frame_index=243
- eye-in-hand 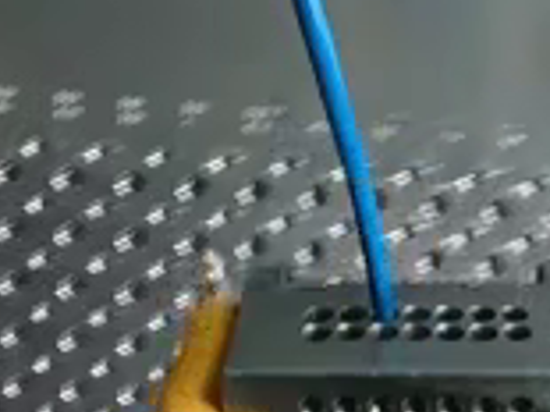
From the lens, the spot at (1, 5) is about 337 mm away.
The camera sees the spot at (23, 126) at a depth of 353 mm.
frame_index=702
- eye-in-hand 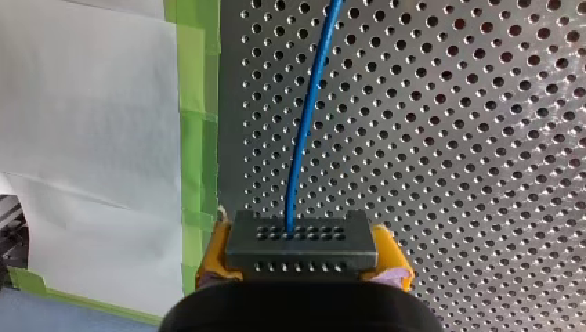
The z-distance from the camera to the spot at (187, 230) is 505 mm.
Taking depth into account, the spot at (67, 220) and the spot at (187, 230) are 195 mm apart.
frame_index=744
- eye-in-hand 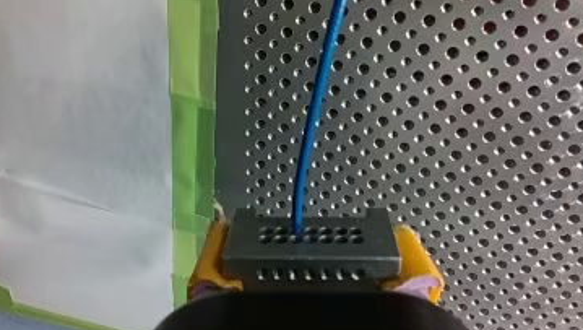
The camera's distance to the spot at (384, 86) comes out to 369 mm.
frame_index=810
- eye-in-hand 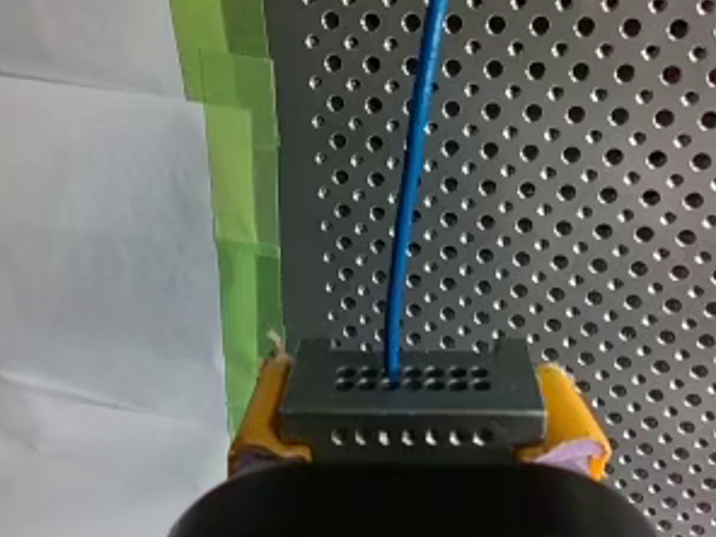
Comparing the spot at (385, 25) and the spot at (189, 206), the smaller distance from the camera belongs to the spot at (385, 25).
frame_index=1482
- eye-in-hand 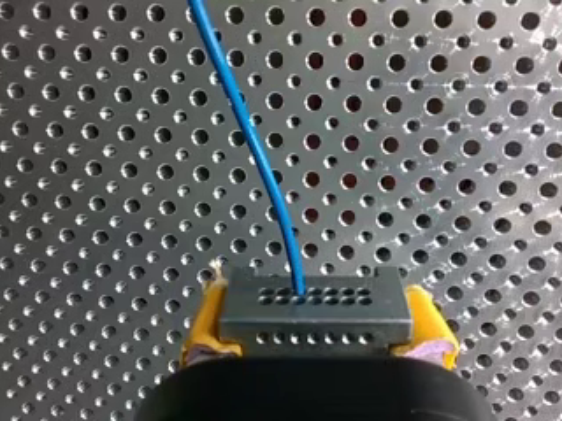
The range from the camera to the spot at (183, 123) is 284 mm.
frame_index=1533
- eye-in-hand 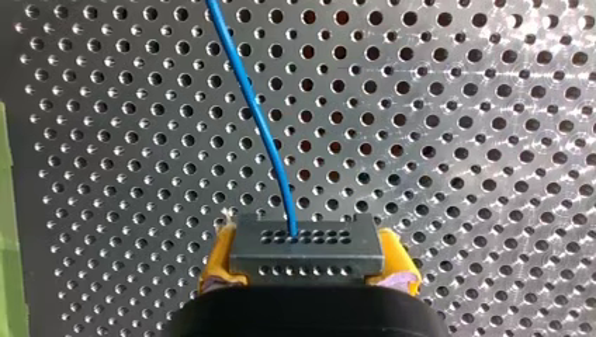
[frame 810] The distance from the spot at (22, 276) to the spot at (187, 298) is 129 mm.
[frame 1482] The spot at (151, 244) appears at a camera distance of 306 mm.
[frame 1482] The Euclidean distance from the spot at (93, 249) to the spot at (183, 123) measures 94 mm.
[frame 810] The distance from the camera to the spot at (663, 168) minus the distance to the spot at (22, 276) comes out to -169 mm.
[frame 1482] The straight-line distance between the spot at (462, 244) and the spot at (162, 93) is 179 mm.
